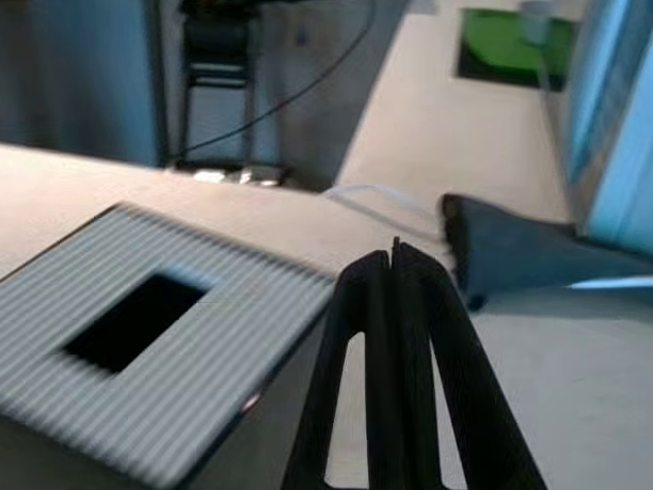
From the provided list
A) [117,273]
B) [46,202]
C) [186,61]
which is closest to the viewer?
[117,273]

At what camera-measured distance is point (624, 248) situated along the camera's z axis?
0.592 meters

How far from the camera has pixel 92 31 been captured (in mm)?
1816

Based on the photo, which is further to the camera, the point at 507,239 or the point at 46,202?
the point at 46,202

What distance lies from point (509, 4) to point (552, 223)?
83.2 cm

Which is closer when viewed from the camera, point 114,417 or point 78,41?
point 114,417

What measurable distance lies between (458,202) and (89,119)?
1615mm

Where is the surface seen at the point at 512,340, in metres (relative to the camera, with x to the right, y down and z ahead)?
(0.144, 0.073, 0.527)

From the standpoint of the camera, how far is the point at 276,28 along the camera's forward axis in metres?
1.626

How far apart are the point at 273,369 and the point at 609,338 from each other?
36.4cm

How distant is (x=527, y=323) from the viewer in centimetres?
54.4

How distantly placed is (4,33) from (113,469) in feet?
6.345

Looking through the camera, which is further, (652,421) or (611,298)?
(611,298)

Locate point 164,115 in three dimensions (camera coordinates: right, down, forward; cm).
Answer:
(-43.4, -34.6, 190.6)

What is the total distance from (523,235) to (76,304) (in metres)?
0.373

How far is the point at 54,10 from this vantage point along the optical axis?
71.44 inches

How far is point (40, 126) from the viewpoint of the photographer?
2.006 meters

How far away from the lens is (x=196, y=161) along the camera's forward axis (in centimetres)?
145.3

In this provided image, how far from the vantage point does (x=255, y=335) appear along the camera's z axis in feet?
0.926

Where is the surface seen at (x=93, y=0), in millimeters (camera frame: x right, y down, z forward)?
(-579, -605, 1775)

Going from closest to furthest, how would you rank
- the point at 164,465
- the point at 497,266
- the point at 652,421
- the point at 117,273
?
1. the point at 164,465
2. the point at 117,273
3. the point at 652,421
4. the point at 497,266

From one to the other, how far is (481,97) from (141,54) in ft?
3.804

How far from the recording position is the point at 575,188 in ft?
2.159
